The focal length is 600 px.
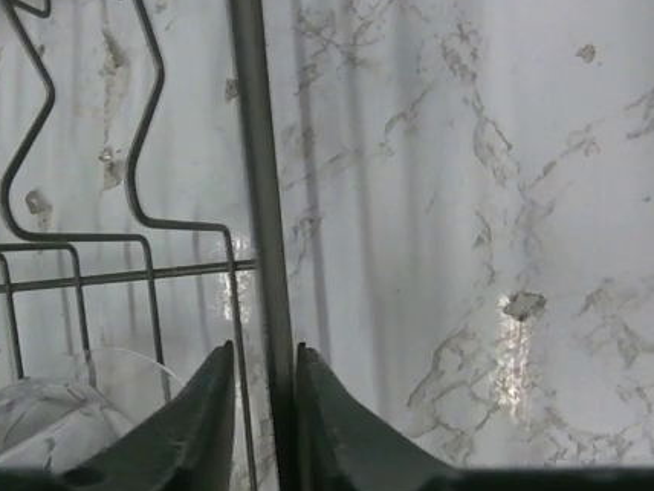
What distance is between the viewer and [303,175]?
217mm

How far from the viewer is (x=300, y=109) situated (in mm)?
217

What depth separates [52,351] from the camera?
9.34 inches

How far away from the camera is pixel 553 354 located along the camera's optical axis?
0.667 ft

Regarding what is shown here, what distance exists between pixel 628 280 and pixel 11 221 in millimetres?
232

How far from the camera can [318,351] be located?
0.217m

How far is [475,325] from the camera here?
0.207m

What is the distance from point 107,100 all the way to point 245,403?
129 mm

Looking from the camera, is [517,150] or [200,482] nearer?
[200,482]

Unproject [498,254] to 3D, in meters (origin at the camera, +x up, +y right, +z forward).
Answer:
(-0.003, 0.057, 0.206)

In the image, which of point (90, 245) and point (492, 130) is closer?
point (492, 130)

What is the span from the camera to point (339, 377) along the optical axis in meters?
0.216

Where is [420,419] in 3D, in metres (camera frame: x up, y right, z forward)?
(-0.062, 0.033, 0.211)

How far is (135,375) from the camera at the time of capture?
0.756 feet

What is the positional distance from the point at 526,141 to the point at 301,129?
0.248 ft

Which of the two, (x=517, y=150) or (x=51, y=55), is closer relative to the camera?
(x=517, y=150)

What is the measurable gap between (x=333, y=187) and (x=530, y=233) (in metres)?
0.068
